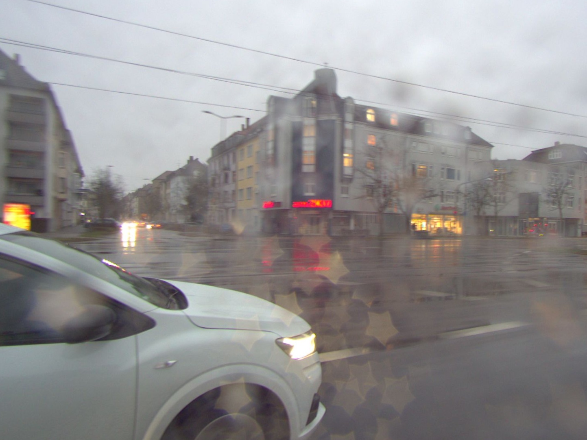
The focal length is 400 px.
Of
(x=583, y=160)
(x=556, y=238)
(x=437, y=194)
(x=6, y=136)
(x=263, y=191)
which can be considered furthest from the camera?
(x=583, y=160)

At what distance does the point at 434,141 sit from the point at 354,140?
14.8m

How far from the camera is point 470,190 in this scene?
60077mm

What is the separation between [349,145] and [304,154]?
576cm

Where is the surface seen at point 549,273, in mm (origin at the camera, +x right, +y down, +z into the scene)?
(15861, 3215, 23656)

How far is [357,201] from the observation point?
49905 mm

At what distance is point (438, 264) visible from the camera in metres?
13.4

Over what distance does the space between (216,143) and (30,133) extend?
969 inches

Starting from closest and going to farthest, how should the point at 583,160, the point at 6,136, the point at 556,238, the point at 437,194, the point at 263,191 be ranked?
the point at 556,238, the point at 6,136, the point at 263,191, the point at 437,194, the point at 583,160

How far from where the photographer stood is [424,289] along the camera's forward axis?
8.58 m

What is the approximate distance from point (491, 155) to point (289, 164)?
104ft

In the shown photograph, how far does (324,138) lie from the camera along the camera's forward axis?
47037 mm

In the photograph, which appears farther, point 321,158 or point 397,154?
point 397,154

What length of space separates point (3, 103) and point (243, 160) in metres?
30.9

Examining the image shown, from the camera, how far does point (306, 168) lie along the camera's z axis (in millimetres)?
47284

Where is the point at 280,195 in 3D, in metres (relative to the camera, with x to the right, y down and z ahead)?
(-1.45, -2.80, 48.27)

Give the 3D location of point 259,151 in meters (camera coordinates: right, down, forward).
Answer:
(-4.75, -9.46, 57.71)

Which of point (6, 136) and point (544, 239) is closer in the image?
point (544, 239)

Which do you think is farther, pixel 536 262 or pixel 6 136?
pixel 6 136

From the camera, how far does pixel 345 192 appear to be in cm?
4924

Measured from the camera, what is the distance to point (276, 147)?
4938 centimetres

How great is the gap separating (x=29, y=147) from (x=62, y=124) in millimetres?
17660

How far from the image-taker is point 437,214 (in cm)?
5753
